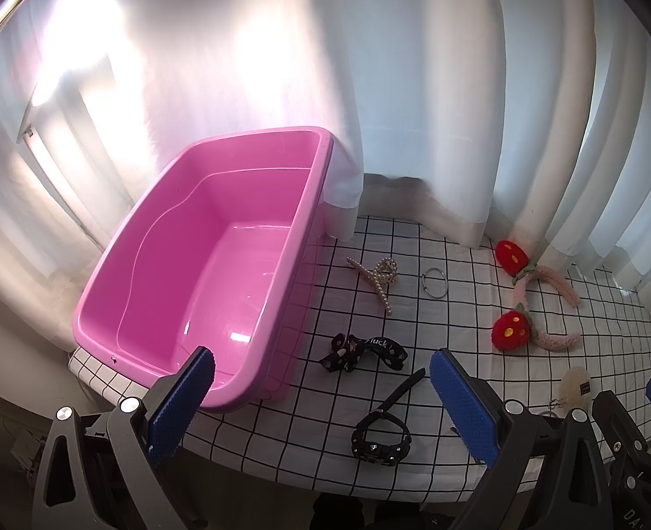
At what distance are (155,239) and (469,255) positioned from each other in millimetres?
494

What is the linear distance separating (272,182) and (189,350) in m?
0.30

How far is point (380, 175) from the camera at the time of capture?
417 millimetres

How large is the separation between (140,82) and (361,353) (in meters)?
0.48

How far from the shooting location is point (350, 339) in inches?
13.03

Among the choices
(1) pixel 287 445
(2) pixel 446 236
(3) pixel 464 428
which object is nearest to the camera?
(3) pixel 464 428

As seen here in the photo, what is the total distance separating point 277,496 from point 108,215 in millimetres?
895

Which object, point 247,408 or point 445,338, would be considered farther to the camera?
point 445,338

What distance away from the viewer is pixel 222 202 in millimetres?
454

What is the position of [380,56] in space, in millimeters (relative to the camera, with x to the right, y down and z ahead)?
(72, -274, 271)

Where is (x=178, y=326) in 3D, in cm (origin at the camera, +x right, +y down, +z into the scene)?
(-23.5, 9.7, 37.5)

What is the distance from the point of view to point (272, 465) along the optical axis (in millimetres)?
259

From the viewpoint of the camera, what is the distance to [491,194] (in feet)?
1.05

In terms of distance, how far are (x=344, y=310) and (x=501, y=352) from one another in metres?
0.24

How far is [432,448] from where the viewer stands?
253 mm

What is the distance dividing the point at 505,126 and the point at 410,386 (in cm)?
38.1

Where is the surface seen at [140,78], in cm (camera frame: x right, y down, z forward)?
(-25.0, -25.6, 23.3)

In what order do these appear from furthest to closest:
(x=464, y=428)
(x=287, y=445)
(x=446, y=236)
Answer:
(x=446, y=236) > (x=287, y=445) > (x=464, y=428)

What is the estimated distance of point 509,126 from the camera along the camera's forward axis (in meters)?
0.28

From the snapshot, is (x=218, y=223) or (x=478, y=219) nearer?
(x=478, y=219)

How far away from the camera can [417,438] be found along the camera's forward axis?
26.5 centimetres

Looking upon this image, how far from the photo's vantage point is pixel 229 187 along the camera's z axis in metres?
0.43

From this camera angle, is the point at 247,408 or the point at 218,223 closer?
the point at 247,408
